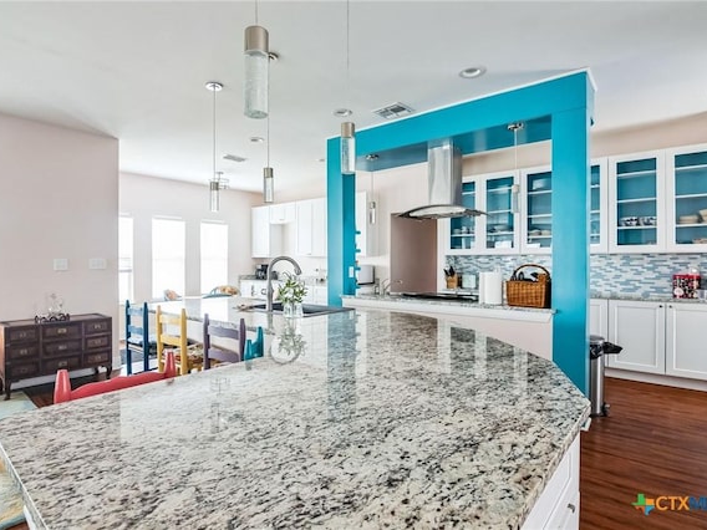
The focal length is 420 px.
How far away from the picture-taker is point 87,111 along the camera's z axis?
3.80 metres

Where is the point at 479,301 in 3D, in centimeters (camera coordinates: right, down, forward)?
(104, 30, 352)

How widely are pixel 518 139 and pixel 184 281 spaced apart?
5.59m

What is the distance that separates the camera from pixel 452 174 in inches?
152

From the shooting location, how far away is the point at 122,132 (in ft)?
14.6

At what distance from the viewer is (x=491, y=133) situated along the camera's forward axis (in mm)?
3631

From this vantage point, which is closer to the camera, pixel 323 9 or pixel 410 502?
pixel 410 502

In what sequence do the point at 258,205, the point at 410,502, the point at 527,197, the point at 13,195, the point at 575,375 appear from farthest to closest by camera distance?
1. the point at 258,205
2. the point at 527,197
3. the point at 13,195
4. the point at 575,375
5. the point at 410,502

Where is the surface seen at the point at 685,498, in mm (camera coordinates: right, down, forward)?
(1691, 1192, 2214)

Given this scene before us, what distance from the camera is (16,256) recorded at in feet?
13.0

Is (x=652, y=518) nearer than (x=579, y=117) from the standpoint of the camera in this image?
Yes

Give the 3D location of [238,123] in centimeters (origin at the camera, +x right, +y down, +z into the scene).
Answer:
(-116, -141, 420)

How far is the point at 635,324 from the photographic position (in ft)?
14.1

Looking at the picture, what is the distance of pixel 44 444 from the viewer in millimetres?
808

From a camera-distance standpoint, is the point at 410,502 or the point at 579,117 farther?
the point at 579,117

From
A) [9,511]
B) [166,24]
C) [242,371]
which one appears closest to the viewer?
[242,371]

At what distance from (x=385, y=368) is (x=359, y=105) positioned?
2.91 meters

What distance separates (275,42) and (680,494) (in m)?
3.40

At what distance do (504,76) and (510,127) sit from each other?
448 mm

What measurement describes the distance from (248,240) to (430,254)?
3477 mm

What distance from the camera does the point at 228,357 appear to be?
229 cm

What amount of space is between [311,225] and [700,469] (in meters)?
5.42

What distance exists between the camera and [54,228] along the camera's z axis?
4207 mm
